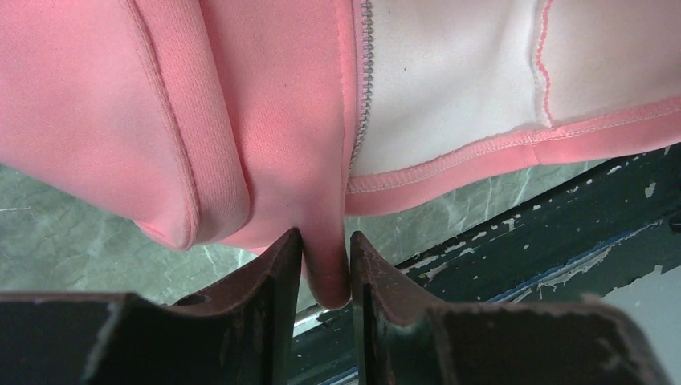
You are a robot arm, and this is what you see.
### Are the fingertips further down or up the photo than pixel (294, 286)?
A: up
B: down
A

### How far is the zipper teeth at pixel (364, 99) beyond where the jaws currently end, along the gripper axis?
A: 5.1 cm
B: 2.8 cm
B

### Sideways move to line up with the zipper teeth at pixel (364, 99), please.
right by 1.5 cm

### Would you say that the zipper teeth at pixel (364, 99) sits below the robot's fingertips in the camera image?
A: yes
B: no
B

